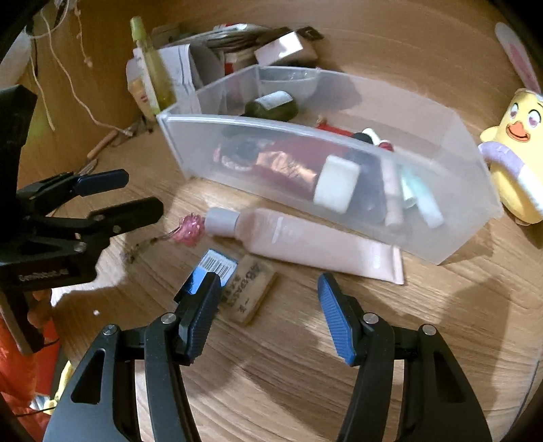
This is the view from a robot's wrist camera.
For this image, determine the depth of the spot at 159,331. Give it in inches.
2.5
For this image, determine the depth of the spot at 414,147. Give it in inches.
7.7
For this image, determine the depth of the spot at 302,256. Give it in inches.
5.1
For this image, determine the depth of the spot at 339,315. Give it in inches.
3.1
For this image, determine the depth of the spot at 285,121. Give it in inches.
9.1
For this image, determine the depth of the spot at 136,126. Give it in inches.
13.2
